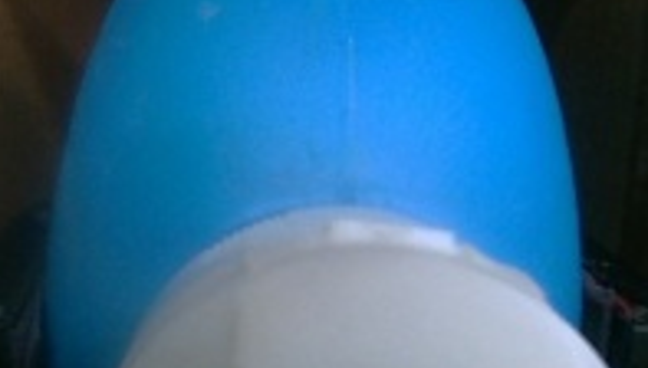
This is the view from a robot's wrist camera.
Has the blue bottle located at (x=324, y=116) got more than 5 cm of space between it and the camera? Yes.
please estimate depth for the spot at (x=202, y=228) Depth: 6.9 cm.
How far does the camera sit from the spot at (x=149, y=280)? Its depth is about 7.0 cm.
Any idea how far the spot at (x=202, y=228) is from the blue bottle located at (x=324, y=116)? Best guess: 1.6 cm.
